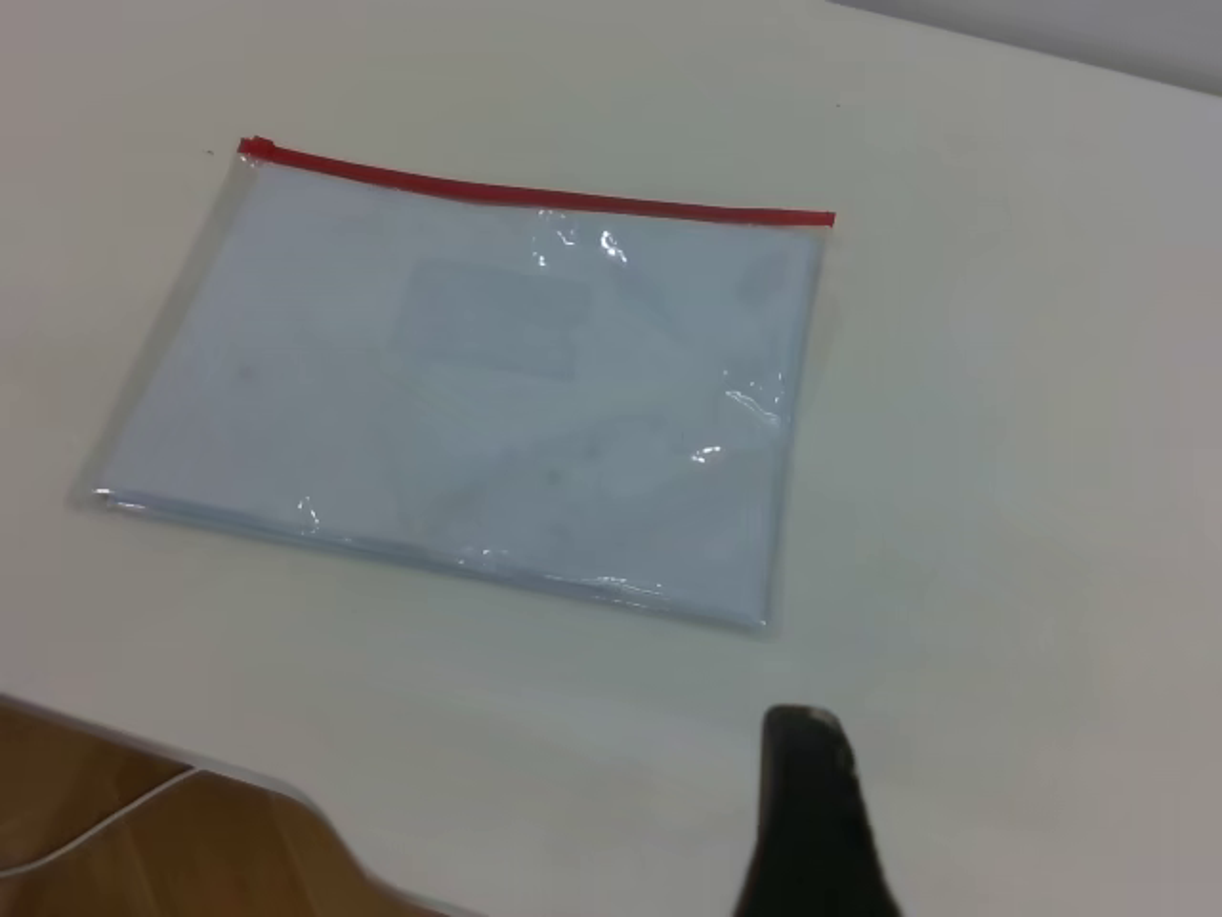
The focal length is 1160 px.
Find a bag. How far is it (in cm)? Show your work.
Pixel: (476, 383)
Edges: (156, 325), (796, 422)
Apparent size = sqrt((796 - 156)^2 + (422 - 325)^2) = 647 px
Real size ≈ 31.5 cm
Distance = focal length * real size / apparent size = 1160 * 31.5 / 647 = 56.5 cm
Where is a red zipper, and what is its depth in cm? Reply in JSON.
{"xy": [537, 193], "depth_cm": 62.7}
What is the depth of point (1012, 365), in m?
0.582
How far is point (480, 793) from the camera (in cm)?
46.0
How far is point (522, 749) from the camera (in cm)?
46.9
